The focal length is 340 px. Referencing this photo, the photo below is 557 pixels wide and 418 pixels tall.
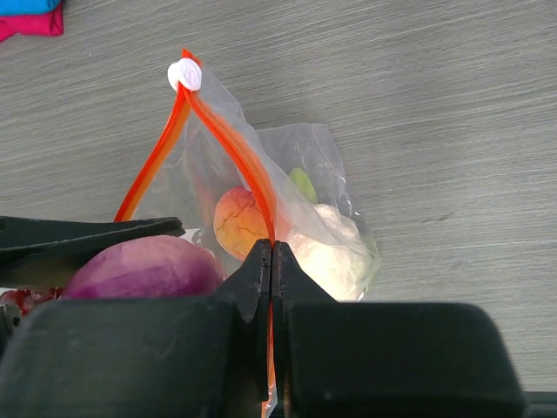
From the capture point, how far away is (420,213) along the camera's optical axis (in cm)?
35.2

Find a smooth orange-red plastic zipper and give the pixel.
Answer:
[231, 152]

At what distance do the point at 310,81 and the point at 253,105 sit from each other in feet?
0.223

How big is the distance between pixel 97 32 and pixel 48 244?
397 mm

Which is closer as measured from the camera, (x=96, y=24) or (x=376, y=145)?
(x=376, y=145)

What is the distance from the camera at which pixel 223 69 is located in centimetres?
38.8

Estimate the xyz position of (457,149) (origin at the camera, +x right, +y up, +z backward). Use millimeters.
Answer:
(178, 59, -339)

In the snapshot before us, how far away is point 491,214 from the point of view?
0.337 metres

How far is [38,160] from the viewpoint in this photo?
0.458 meters

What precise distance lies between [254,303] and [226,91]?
1.113 feet

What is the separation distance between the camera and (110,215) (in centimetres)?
43.9

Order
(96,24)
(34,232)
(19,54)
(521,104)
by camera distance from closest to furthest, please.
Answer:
(34,232) < (521,104) < (96,24) < (19,54)

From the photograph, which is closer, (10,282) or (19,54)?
(10,282)

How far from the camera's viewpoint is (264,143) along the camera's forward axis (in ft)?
1.259

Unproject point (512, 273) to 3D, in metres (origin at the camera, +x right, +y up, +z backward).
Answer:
(0.232, -0.065, -0.337)

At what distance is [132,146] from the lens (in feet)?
1.389

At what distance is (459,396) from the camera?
30 mm

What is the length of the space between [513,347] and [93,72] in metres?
0.574
